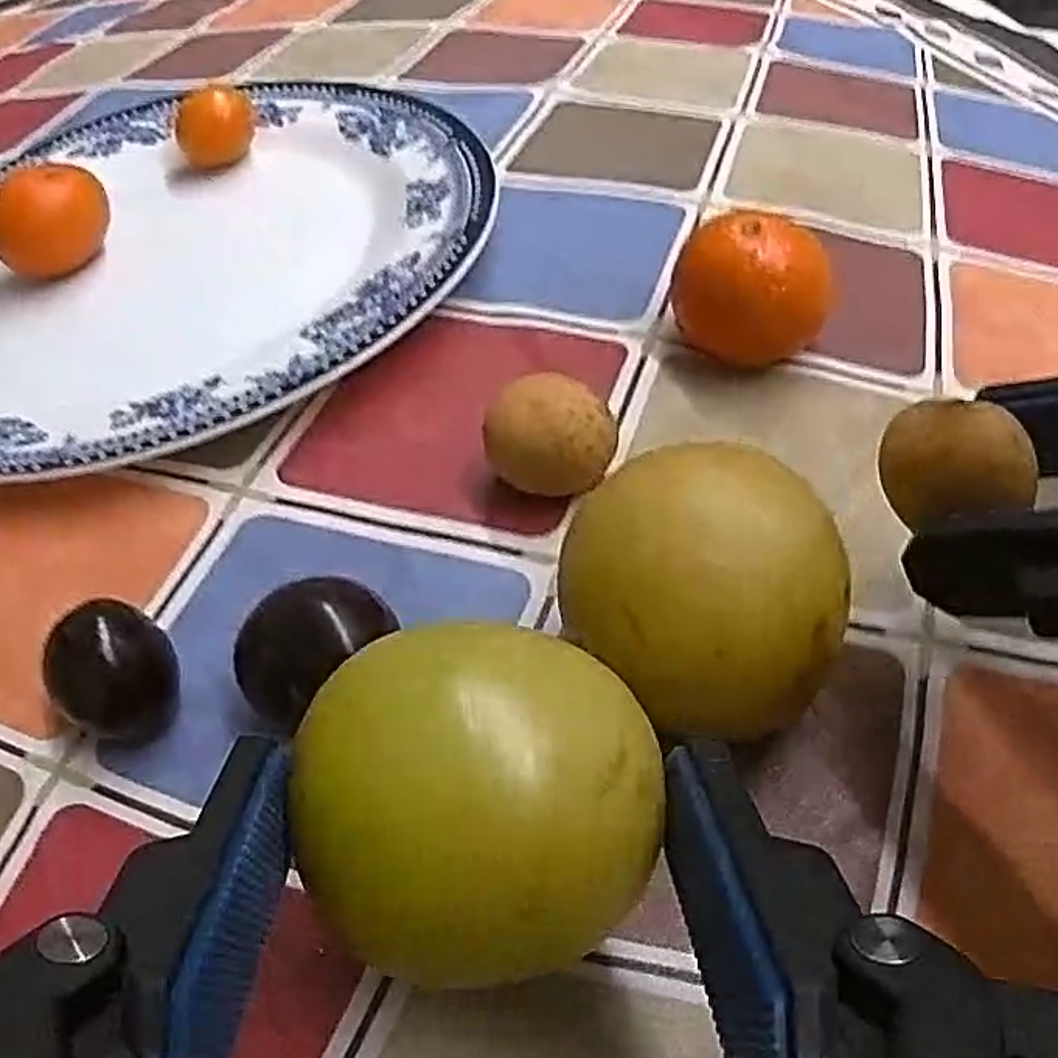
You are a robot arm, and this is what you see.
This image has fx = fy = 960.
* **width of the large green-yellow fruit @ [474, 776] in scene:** 4.2 centimeters
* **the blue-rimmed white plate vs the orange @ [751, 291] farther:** The blue-rimmed white plate
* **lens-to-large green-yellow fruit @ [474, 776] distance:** 9.4 centimeters
